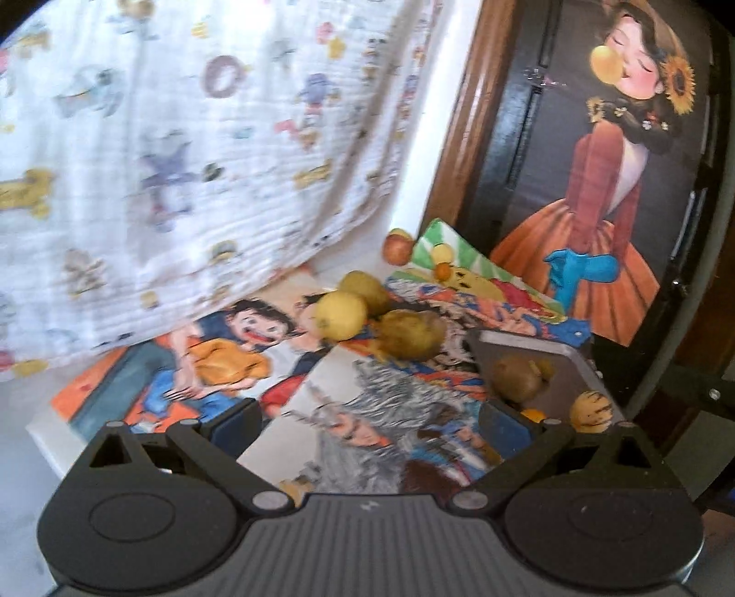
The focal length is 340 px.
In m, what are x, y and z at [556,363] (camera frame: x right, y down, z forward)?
(0.279, 0.067, 0.456)

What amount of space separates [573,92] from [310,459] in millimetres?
1082

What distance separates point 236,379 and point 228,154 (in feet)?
0.624

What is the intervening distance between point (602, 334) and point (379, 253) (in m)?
0.809

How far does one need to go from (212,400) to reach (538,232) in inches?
37.09

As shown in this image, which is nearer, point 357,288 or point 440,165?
point 357,288

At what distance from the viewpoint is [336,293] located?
0.371m

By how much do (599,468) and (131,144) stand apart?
0.889 feet

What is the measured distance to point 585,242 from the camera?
2.804 feet

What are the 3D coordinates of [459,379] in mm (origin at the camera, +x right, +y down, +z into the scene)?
(102, 69, 377)

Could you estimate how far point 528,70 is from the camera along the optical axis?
69.5cm

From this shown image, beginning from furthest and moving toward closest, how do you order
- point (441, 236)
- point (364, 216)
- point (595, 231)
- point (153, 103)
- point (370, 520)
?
point (595, 231) → point (441, 236) → point (364, 216) → point (153, 103) → point (370, 520)

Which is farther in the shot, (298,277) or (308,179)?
(298,277)

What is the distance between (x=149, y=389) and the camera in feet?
0.745

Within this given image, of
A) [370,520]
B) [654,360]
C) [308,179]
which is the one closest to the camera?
[370,520]

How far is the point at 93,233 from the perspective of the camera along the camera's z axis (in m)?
0.159

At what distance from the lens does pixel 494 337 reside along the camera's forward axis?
482 mm

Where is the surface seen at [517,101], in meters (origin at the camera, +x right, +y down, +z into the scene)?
(0.414, -0.611, 0.748)

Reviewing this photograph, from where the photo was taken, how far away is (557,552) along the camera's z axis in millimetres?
39

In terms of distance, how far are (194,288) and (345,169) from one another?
0.292m

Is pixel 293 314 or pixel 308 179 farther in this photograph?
pixel 293 314

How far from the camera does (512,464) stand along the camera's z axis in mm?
73

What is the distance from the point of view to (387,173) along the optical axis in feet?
1.862
